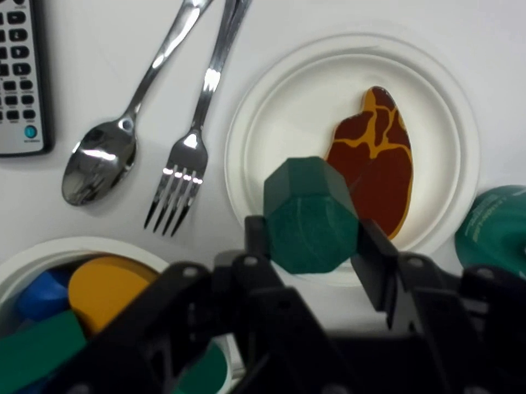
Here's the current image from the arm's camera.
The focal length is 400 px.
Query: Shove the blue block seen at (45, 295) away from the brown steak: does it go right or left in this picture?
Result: left
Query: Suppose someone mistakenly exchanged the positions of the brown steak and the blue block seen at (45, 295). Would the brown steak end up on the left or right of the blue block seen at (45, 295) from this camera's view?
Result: left
